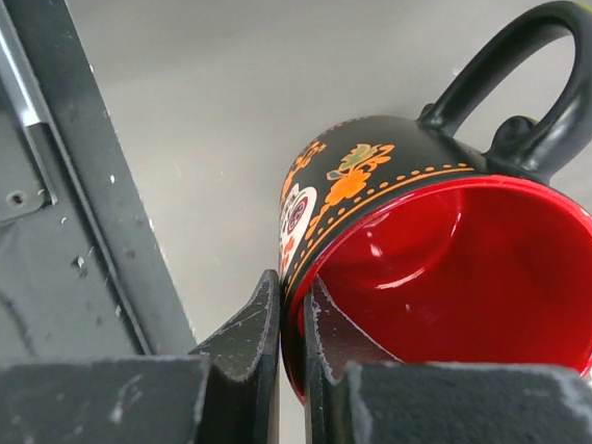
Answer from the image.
Prompt: Please compare pixel 359,161 and pixel 111,204 and say which is nearer to the camera.
Response: pixel 359,161

Prompt: I want the one farther from the camera, pixel 57,104 or pixel 440,124.
Response: pixel 57,104

Prompt: Distance of pixel 217,71 from the lens? [cm]
Response: 24.6 cm

Prompt: How far away from the viewer does pixel 225,55 sit? [cm]
Response: 24.5 cm

Prompt: what depth is pixel 92,321 at
[cm]
Response: 26.7 cm

Prompt: Estimate how far pixel 440,124 lies from pixel 217,71 in the physical scene. [cm]
Response: 15.1 cm

